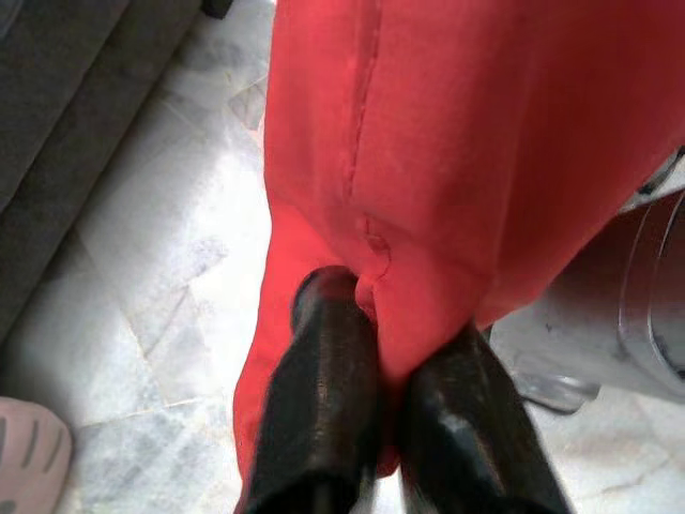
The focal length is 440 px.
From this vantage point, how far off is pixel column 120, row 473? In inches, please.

30.4 inches, roughly.

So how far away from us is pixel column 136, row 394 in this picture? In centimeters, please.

79.4 centimeters or so.

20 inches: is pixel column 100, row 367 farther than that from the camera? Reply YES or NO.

YES

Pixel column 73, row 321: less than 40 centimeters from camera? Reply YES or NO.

NO

